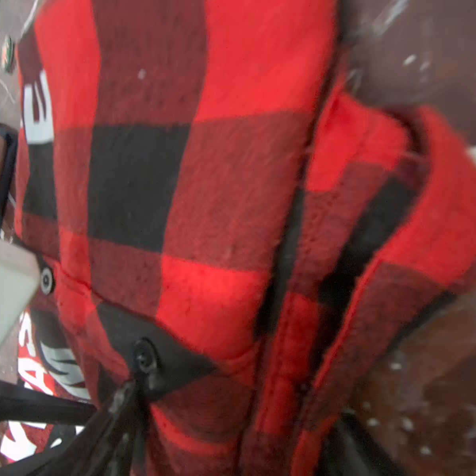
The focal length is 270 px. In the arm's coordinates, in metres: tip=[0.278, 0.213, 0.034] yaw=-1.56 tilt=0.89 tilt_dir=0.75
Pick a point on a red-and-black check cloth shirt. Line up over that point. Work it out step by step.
Red-and-black check cloth shirt: at (248, 220)
Spot straight below the gripper: (216, 393)
Gap right in the picture ≈ 0.030 m
Gap up in the picture ≈ 0.050 m
Picture right, in the arm's axes = (cos(yaw), sin(yaw)) = (cos(-1.56), sin(-1.56)) = (0.011, -1.000)
Picture up, in the arm's axes = (-sin(yaw), cos(yaw)) = (1.000, 0.011)
Move = gap right · picture right + gap up · picture up = 0.030 · (0.011, -1.000) + 0.050 · (1.000, 0.011) = (0.050, -0.029) m
New position = tip + move = (0.278, 0.213) + (0.050, -0.029) = (0.328, 0.184) m
Length of the move = √(0.050² + (-0.029)²) = 0.058 m
Lined up before the move (within 0.02 m)? 0.058 ≥ 0.02, so no
